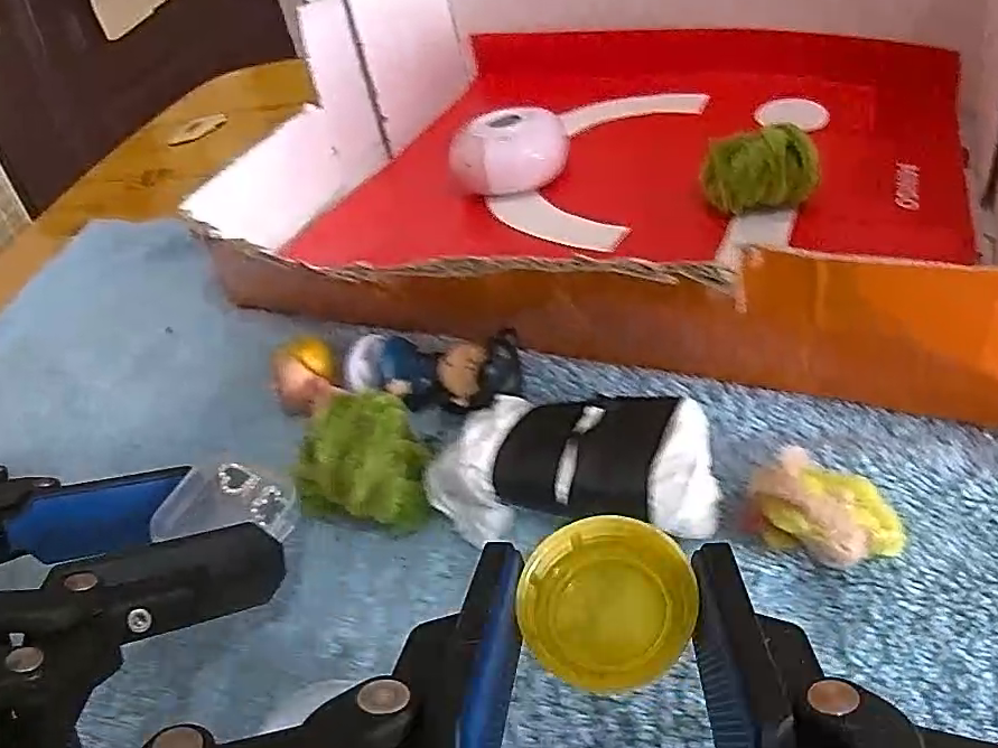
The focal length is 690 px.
The pink oval gadget seen at (510, 151) has a width of 1.8 inches.
From the camera's viewpoint, the farther of the pink oval gadget seen at (510, 151) and the yellow lid seen at (609, 596) is the pink oval gadget.
